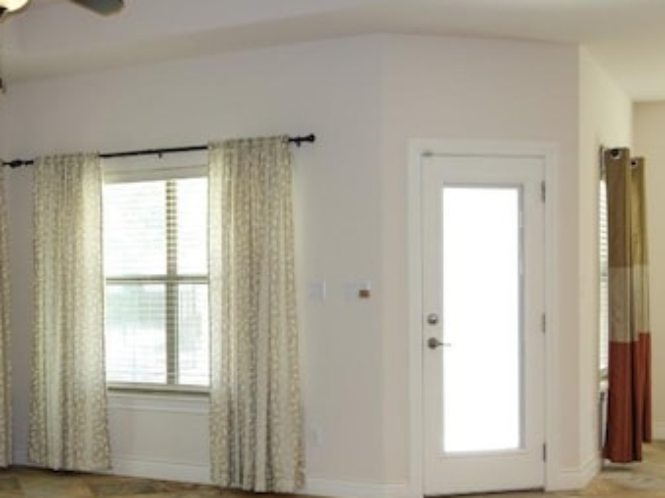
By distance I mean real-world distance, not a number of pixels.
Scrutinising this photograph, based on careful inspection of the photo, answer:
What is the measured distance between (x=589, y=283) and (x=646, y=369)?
1.30 metres

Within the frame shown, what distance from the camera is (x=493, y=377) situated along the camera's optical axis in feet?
20.5

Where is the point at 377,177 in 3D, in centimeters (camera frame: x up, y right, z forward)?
(43, 26, 600)

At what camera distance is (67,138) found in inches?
270

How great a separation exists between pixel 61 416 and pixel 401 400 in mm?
2400

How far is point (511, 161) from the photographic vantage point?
20.6 feet

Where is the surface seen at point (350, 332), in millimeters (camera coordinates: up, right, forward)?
(-514, 106, 6036)

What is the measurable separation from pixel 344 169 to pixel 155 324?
1.71m

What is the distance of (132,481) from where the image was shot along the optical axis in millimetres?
6427

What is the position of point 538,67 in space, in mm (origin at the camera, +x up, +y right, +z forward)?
(1123, 1267, 6357)

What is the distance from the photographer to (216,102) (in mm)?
6415

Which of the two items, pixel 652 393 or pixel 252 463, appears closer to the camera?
pixel 252 463

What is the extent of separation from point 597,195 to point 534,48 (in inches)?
45.6

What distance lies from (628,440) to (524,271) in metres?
1.65

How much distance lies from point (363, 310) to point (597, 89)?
7.95ft

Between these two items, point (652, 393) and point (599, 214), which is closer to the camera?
point (599, 214)

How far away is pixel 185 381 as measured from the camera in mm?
6526

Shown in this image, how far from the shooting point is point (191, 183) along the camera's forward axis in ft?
21.4

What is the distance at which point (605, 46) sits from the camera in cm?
652

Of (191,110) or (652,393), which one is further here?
(652,393)

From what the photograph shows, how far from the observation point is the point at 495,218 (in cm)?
629
